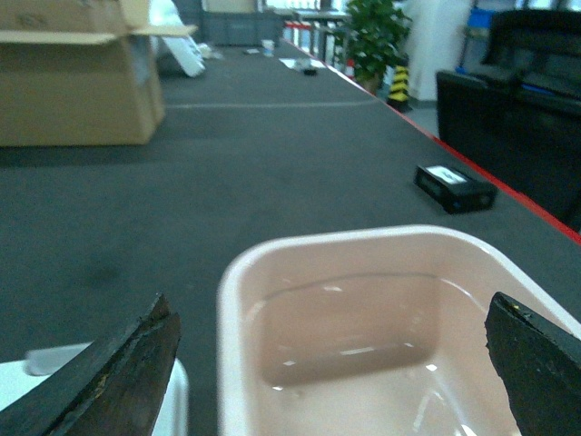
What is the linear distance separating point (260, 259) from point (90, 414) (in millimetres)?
231

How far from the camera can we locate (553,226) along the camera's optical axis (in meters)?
0.65

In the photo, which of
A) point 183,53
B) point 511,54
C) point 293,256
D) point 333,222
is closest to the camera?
point 293,256

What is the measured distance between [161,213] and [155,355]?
0.59 metres

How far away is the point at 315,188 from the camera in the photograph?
73.8 cm

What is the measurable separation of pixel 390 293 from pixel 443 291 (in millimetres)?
51

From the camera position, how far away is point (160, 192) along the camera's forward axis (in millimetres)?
703

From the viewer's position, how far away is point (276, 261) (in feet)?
1.01

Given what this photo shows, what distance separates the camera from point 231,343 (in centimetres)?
22.5

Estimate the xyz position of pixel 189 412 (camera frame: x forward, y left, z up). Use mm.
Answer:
(334, 100, -171)

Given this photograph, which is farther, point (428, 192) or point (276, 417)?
point (428, 192)

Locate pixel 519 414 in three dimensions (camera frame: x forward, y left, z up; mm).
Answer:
(87, -53, -45)

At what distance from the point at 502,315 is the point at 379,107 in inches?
49.17

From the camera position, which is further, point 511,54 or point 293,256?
point 511,54

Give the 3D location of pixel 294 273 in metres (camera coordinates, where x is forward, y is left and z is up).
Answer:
(0.318, 0.003, -0.041)

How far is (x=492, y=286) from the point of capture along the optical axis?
0.30 m

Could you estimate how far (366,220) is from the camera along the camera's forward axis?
645 millimetres

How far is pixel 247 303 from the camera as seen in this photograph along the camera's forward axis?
0.29 m

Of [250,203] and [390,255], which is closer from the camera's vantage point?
[390,255]

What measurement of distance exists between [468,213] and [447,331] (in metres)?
0.38

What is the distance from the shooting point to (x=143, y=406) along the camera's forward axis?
81mm

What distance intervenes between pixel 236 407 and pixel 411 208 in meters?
0.56

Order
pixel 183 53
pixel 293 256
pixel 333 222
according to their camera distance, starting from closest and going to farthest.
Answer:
pixel 293 256 → pixel 333 222 → pixel 183 53
